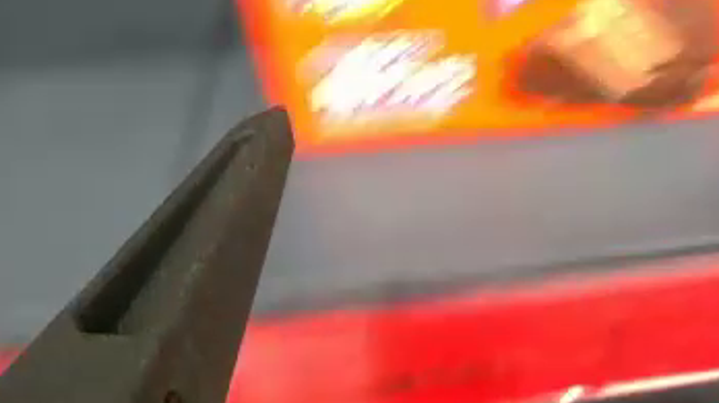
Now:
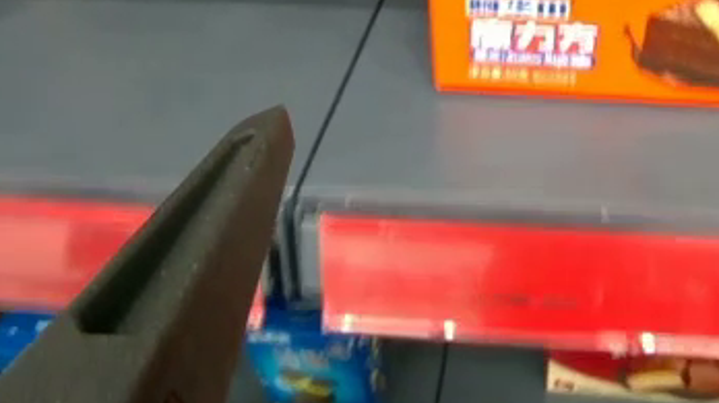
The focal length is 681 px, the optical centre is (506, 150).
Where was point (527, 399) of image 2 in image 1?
out of view
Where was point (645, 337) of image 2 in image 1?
[563, 396]
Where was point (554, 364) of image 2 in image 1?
hidden
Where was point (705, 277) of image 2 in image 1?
[618, 321]
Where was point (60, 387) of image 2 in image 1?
on the gripper
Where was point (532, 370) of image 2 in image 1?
hidden
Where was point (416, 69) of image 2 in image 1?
hidden
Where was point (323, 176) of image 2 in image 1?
hidden
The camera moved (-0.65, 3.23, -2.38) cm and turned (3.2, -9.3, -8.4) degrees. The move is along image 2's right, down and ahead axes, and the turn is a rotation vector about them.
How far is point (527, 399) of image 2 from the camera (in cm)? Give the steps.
Match in image 1: out of view, so can't triangulate
Estimated depth ≈ 64.7 cm
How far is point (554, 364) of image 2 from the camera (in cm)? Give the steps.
Match in image 1: hidden, so can't triangulate
Estimated depth ≈ 64.0 cm
